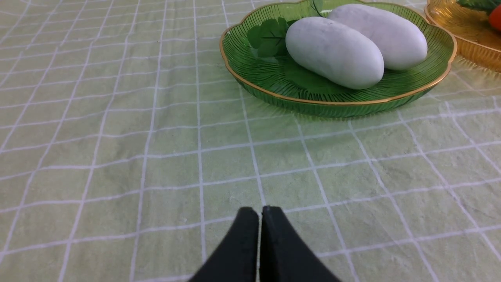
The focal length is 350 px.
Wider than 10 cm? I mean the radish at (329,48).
No.
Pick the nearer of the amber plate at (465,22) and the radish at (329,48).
The radish.
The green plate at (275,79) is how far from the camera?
40.3 cm.
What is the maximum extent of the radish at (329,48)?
11.7 cm.
